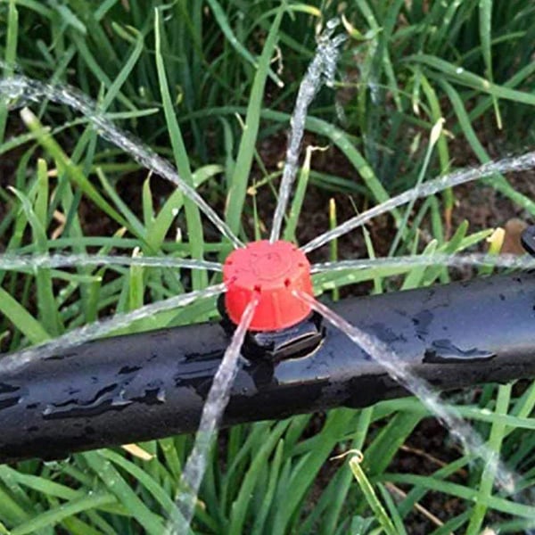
Q1. How far should the jaws open to grab the red plastic nozzle located at 267,283, in millimeters? A rough figure will do.
A1. It's about 17 mm across.

Q2. how far apart the blade of grass over hose located at 181,158 and the red plastic nozzle located at 267,283
Answer in millimeters. A rough figure will do.
A2. ~65 mm

Q3. Quick one: the blade of grass over hose located at 181,158 or the red plastic nozzle located at 267,283, which is farther out from the camera?
A3. The blade of grass over hose is the farther one.

